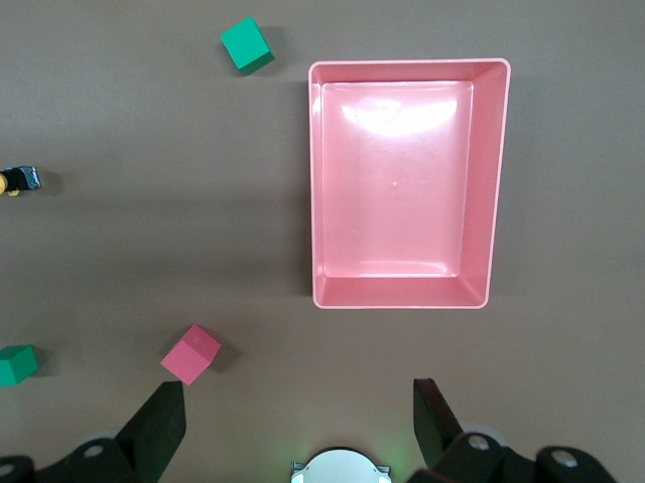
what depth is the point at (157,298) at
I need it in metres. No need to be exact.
0.66 m
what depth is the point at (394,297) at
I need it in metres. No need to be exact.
0.57 m
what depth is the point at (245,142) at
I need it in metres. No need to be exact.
0.59 m
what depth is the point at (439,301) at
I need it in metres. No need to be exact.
0.56 m
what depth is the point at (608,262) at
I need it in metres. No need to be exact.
0.61 m
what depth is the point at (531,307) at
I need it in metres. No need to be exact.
0.64 m
